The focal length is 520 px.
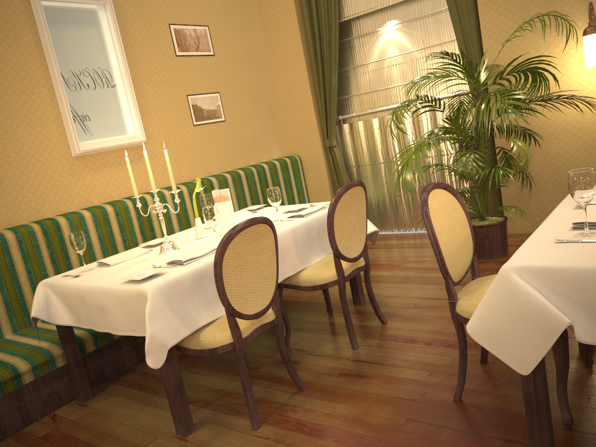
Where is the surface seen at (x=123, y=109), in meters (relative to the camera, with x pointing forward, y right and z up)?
(4.42, -1.50, 0.98)

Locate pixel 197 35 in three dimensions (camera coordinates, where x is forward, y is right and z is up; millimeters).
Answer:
(5012, -980, 1823)

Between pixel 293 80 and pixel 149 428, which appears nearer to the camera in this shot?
pixel 149 428

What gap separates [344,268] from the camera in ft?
9.91

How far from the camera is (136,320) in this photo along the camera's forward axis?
239 cm

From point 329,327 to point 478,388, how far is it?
121cm

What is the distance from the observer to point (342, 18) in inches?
209

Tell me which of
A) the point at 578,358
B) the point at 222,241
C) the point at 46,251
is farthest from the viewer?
the point at 46,251

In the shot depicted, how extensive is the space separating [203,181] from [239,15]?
197 cm

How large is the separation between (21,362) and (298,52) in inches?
161

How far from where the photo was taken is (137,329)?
241 cm

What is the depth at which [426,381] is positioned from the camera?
98.5 inches

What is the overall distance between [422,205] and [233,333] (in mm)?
1008

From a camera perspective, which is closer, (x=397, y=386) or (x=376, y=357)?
(x=397, y=386)

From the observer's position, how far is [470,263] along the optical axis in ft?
7.92

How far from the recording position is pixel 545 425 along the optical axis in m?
1.74

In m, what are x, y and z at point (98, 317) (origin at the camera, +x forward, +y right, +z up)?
(2.56, -0.99, -0.47)

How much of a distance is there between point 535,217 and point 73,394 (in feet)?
12.8

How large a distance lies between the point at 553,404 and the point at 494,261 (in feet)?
6.66

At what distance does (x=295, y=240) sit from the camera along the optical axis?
306cm

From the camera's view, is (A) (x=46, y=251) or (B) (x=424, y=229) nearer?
(A) (x=46, y=251)

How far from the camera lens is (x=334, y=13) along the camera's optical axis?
5275 mm

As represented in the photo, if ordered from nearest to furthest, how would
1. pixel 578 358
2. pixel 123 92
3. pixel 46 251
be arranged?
pixel 578 358 < pixel 46 251 < pixel 123 92
